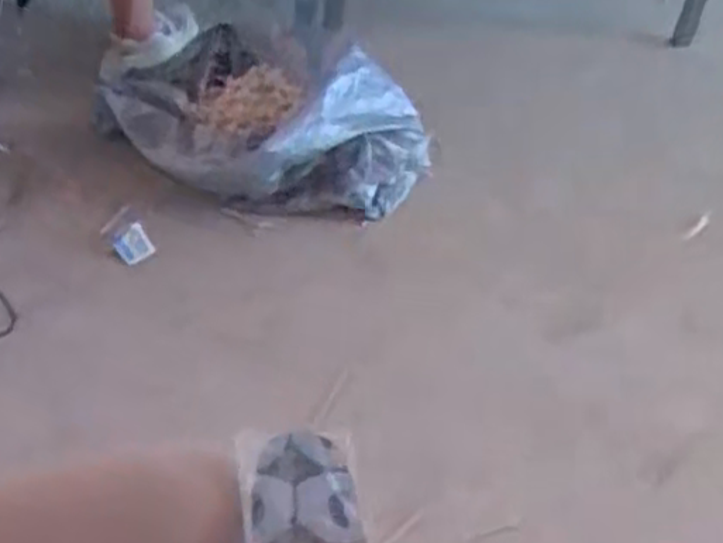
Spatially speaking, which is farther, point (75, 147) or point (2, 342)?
point (75, 147)

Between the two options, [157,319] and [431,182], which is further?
[431,182]

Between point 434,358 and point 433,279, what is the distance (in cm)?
11.6

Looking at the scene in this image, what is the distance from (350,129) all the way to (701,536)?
0.72 metres

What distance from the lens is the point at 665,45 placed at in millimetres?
1826

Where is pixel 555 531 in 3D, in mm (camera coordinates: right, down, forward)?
(214, 287, 1098)

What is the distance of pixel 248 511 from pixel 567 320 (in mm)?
919

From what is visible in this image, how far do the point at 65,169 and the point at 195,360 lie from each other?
434 millimetres

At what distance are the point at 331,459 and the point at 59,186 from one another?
1.03 m

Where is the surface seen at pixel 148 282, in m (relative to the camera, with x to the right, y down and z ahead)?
(-0.304, 0.016, 1.376)

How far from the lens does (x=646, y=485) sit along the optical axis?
114.0cm

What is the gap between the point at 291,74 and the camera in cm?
151.1

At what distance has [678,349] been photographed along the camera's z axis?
1.35 meters

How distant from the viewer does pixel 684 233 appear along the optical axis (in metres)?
1.58

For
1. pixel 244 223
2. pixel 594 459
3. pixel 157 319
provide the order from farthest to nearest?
pixel 244 223 → pixel 157 319 → pixel 594 459

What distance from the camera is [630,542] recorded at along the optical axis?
3.678ft

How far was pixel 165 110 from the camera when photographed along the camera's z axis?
1499 mm

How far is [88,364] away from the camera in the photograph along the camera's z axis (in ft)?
4.04

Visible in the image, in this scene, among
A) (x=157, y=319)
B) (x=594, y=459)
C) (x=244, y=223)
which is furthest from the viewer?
(x=244, y=223)

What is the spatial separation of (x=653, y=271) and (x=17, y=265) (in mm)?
922

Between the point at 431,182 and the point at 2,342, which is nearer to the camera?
the point at 2,342

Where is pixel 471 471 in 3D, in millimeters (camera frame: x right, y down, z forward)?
(122, 224, 1105)

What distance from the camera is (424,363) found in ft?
4.53
